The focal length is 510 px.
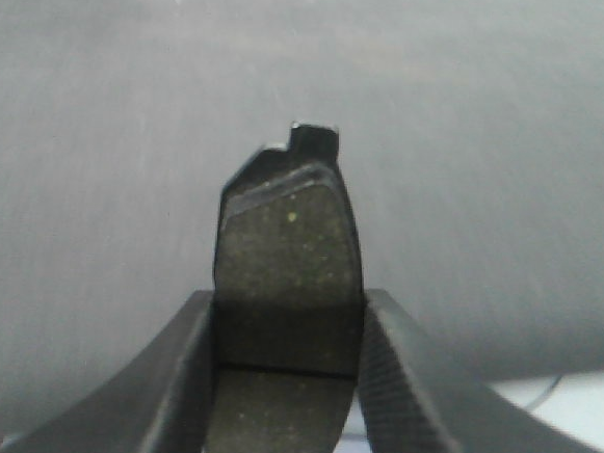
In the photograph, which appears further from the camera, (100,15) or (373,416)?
(100,15)

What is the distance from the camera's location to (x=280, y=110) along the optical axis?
44.4 centimetres

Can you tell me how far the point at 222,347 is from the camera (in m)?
0.119

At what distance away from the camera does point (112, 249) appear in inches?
13.95

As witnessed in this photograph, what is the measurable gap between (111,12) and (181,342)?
0.531 meters

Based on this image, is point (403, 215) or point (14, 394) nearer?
point (14, 394)

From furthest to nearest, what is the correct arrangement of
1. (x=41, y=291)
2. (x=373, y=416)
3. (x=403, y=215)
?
(x=403, y=215)
(x=41, y=291)
(x=373, y=416)

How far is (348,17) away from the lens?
558 mm

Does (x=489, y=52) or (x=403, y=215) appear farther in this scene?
(x=489, y=52)

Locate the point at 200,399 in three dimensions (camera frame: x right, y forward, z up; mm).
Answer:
(-20, 101, -33)

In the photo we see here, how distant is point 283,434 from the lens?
125 mm

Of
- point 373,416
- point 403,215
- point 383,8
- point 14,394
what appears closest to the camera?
point 373,416

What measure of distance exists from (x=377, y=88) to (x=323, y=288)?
390 mm

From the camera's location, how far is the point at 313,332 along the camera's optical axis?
11.9 centimetres

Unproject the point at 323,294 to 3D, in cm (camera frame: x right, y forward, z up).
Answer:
(0.5, 11.8, -1.5)

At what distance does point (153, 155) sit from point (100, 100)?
88 mm

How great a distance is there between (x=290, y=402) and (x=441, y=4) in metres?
0.579

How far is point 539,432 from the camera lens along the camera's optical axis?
0.069 metres

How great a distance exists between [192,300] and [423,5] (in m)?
0.566

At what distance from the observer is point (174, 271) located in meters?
0.344

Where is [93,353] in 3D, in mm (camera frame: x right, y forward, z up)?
(-125, 311, -76)

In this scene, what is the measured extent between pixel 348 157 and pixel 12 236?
254 millimetres

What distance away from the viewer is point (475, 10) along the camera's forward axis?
0.583 meters
